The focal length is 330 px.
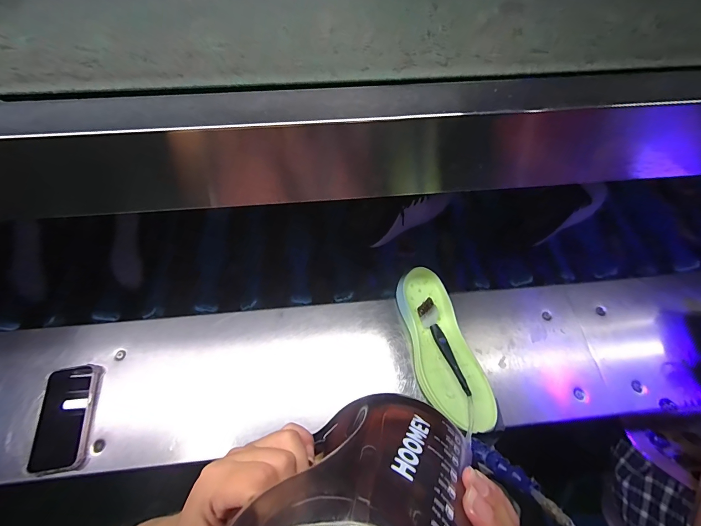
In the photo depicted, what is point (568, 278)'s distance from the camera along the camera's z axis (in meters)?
0.71

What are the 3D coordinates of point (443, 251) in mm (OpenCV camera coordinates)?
(217, -27, 779)

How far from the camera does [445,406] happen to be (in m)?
0.54

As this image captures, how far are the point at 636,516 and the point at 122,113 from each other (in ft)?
3.29

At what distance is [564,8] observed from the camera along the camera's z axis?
35.3 cm

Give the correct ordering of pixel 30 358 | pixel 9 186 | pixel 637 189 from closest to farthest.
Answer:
pixel 9 186 < pixel 30 358 < pixel 637 189

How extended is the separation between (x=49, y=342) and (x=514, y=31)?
0.84 metres

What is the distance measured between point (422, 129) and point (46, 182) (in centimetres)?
66.3

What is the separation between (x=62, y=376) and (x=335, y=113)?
0.63 m

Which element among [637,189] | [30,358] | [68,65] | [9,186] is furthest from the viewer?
[637,189]

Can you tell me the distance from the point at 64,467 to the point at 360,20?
0.72 m

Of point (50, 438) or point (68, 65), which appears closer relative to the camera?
point (68, 65)

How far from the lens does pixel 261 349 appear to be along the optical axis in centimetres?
59.0

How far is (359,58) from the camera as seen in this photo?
0.998 ft

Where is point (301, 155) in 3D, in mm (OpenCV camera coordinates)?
(-103, -226, 700)

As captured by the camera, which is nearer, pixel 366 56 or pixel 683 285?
pixel 366 56

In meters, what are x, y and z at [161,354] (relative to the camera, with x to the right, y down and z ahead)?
(-0.331, 0.160, 0.585)

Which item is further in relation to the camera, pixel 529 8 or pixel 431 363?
pixel 431 363

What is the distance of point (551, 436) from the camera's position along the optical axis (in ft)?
3.49

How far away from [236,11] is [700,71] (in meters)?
0.44

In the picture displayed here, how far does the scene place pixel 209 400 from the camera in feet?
1.85

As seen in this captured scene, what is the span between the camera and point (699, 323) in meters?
0.60

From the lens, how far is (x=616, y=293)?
2.188 ft
